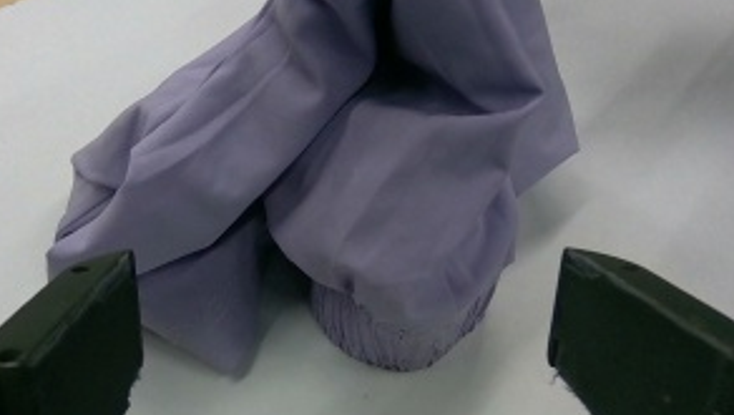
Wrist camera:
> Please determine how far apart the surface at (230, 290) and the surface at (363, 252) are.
~2.3 inches
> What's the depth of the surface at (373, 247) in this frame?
~5.7 inches
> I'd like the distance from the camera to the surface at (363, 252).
~5.7 inches
